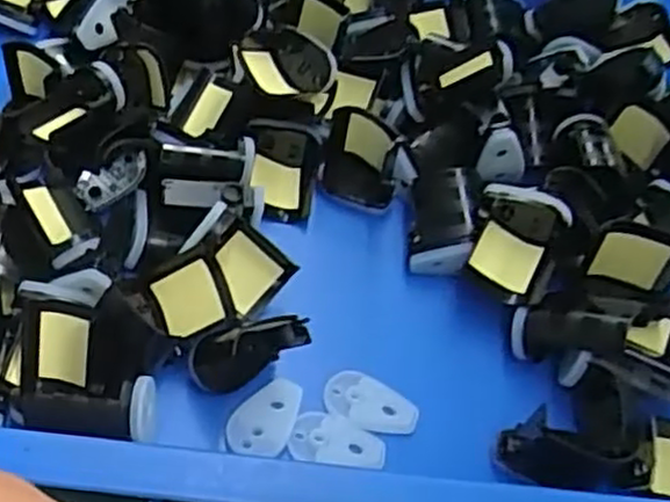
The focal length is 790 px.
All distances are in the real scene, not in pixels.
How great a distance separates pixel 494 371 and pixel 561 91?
15.0cm

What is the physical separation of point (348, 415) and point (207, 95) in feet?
0.515

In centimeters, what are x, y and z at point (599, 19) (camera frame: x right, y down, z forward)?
(13.1, -11.8, 43.7)

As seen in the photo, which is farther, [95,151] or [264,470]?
[95,151]

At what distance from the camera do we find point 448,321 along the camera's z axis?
0.345 meters

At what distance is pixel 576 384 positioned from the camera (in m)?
0.319

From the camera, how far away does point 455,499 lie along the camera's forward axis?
255 millimetres

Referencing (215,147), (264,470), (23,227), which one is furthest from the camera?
(215,147)

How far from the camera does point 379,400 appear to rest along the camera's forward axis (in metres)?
0.307

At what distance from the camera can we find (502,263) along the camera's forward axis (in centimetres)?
33.7

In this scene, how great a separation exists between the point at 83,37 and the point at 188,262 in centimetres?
14.8

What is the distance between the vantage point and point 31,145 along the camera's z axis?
333 mm

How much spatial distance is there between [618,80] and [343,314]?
0.168 metres

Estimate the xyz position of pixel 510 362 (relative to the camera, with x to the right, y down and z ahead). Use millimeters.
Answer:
(68, 45, 332)

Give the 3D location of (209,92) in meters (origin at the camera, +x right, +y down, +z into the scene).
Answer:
(-0.058, -0.072, 0.356)

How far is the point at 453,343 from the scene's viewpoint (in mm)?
341

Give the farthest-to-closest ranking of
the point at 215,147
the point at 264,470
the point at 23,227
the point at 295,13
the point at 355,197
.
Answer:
the point at 295,13 → the point at 355,197 → the point at 215,147 → the point at 23,227 → the point at 264,470

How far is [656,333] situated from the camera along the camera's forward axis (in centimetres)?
34.7

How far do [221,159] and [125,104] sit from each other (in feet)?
0.160

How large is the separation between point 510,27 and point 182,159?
204 mm

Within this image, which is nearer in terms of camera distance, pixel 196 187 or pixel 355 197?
pixel 196 187

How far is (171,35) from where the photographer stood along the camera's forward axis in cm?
36.1

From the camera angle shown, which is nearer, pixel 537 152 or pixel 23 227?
pixel 23 227
